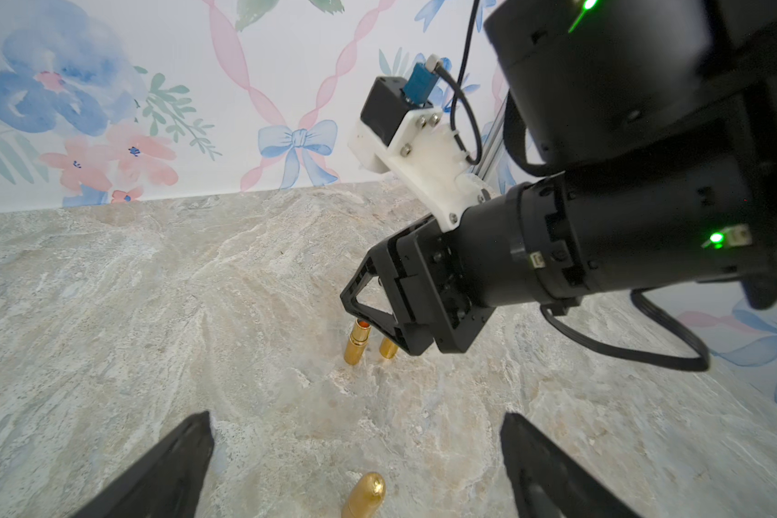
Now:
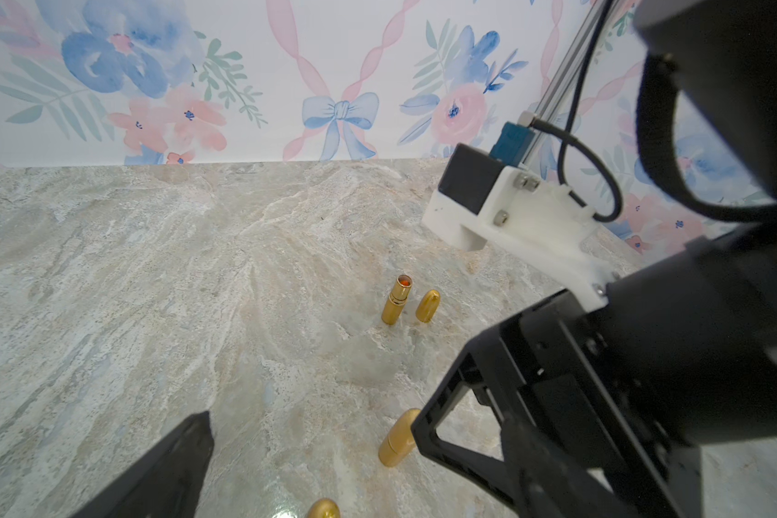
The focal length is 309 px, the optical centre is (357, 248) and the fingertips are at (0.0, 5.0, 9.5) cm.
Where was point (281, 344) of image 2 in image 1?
[235, 400]
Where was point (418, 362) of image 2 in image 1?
[382, 404]
